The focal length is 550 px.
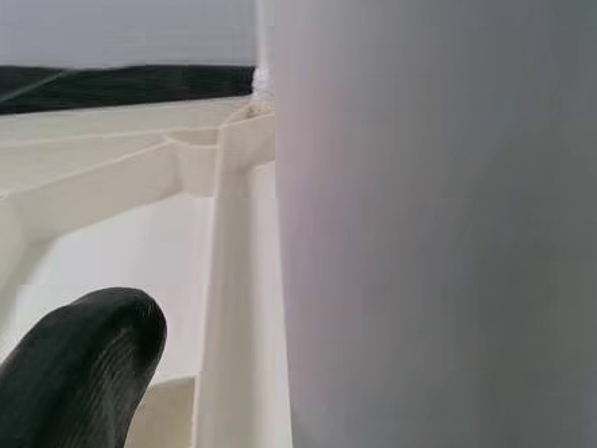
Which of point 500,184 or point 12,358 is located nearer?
point 500,184

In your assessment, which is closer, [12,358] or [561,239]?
[561,239]

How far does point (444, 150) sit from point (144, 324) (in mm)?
59

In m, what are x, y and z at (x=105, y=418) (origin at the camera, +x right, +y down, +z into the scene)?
(-0.026, 0.026, 0.069)

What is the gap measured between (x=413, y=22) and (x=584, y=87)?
0.014m

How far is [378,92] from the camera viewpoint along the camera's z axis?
4.5 centimetres

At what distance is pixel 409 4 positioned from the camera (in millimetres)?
41

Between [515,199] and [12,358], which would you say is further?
[12,358]

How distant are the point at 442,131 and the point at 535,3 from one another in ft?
0.035

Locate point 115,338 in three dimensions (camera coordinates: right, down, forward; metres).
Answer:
(-0.026, 0.016, 0.076)

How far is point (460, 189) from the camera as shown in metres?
0.046

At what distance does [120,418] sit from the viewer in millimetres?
74

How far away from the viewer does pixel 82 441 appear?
6.3 centimetres

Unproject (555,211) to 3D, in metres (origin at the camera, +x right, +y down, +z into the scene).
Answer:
(0.021, -0.001, 0.047)

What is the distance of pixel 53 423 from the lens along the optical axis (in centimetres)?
5.9

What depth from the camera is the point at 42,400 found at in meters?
0.060

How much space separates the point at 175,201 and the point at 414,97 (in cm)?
31.7

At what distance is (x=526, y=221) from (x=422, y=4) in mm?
20

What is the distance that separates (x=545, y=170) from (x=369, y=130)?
0.014 metres

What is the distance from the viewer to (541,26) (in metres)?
0.040

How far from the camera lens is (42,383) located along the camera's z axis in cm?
6.2
